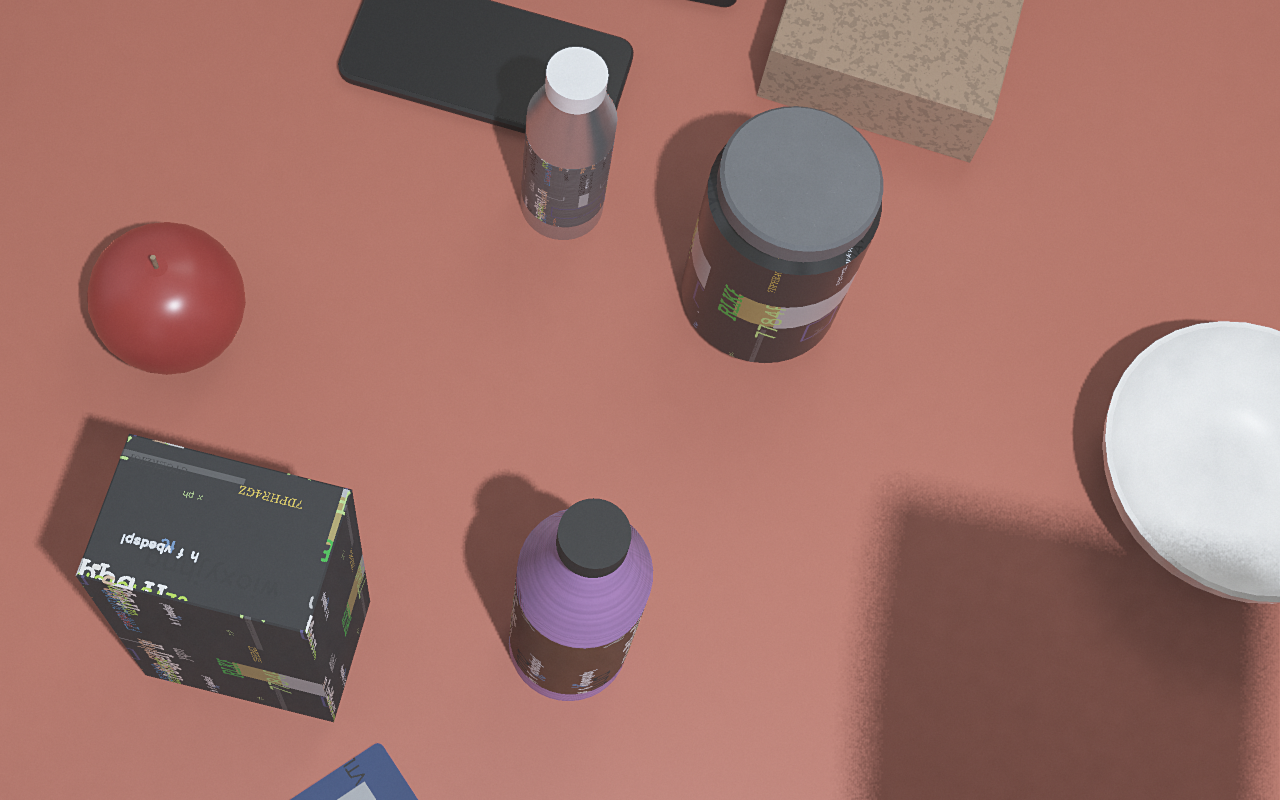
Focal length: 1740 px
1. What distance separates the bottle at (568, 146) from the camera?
Around 862 mm
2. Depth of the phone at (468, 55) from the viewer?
Around 979 mm
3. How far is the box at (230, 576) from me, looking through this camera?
Around 688 mm
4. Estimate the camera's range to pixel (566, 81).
Around 837 mm
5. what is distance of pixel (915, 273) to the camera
Around 964 mm
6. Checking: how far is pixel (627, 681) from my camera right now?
Around 861 mm
